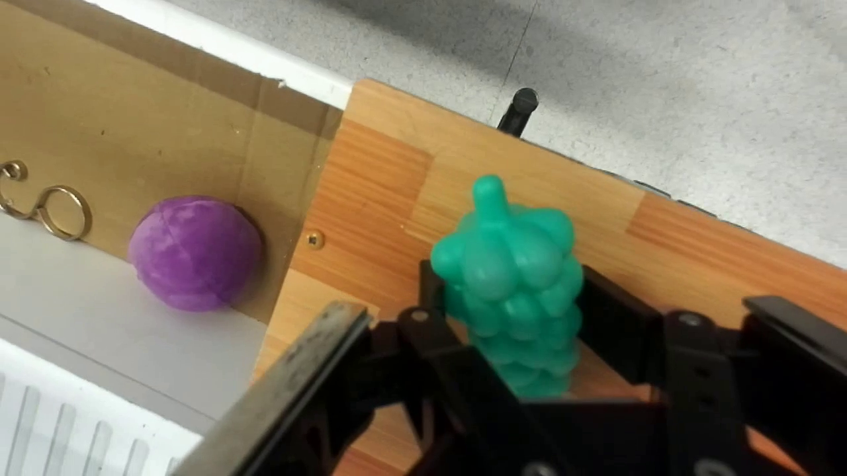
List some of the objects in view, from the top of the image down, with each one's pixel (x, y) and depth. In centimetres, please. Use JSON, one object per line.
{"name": "cardboard box", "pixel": [129, 116], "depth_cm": 28.4}
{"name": "purple ball", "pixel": [194, 253], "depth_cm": 24.2}
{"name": "white plastic basket", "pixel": [54, 422], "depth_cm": 21.5}

